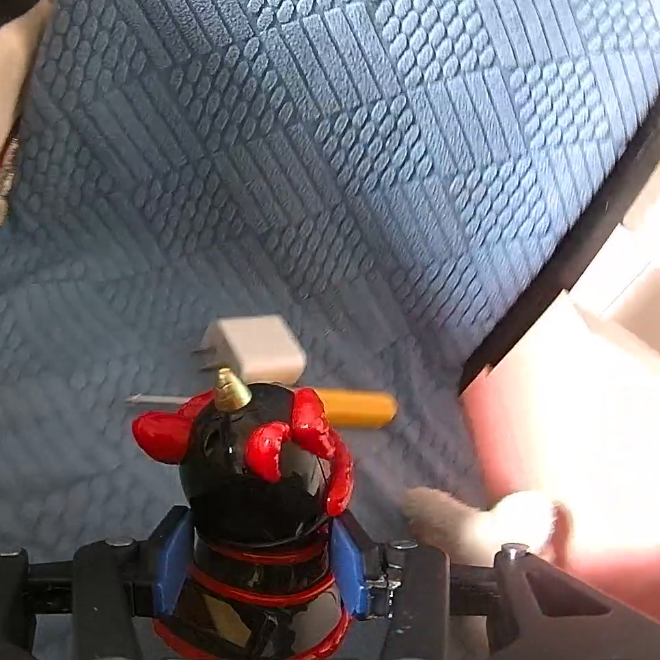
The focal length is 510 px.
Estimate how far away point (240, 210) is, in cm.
30.5
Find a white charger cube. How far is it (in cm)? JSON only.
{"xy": [261, 348], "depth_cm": 27.8}
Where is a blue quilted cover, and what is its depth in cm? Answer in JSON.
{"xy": [363, 158], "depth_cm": 27.8}
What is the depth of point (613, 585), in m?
0.205
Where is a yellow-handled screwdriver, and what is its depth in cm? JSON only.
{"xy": [348, 407], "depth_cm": 29.2}
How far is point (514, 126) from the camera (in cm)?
24.9
